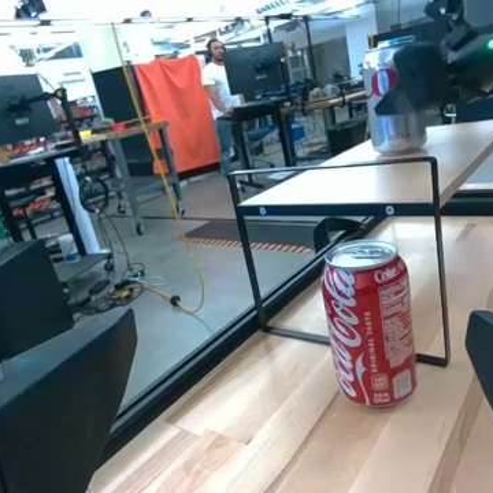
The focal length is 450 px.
1. The red cola can located at x=366, y=292 on the left side of the tool? (yes/no)
No
2. Tool tip moves 10 centimetres along its heading. Still short of the red cola can located at x=366, y=292 afterwards? (yes/no)
Yes
